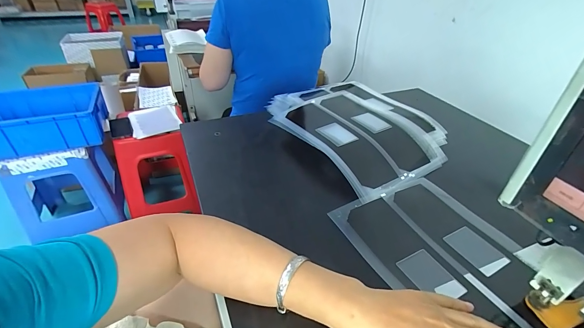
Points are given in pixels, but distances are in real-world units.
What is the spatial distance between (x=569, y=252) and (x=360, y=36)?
1.50 meters

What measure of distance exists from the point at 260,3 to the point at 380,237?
0.73 meters

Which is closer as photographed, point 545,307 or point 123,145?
point 545,307

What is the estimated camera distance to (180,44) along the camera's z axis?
1.21m

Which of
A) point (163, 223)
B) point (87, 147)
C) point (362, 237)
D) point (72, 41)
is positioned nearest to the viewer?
point (163, 223)

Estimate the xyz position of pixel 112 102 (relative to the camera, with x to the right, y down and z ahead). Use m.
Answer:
(-0.971, -0.336, 1.578)

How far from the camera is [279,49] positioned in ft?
3.02

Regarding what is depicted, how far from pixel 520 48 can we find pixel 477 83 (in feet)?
0.64

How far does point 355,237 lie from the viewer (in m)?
0.41

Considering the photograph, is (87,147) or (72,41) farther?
(72,41)

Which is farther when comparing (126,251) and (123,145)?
(123,145)

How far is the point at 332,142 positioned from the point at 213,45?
53.2 cm

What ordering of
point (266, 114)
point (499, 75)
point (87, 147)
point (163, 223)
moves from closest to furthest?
point (163, 223) → point (266, 114) → point (87, 147) → point (499, 75)

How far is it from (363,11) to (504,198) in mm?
1501

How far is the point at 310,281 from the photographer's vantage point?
29.6 cm

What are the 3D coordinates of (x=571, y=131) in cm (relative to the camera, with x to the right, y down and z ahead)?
(20.8, -2.4, 22.2)

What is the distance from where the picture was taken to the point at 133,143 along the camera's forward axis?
1114mm

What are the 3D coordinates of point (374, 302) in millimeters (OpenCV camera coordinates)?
(81, 135, 287)

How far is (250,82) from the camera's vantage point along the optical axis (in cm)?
91.3

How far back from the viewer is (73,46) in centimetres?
209.2

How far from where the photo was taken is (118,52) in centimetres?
217.9

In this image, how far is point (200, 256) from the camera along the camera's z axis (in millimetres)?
311

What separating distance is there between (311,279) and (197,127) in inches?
17.65
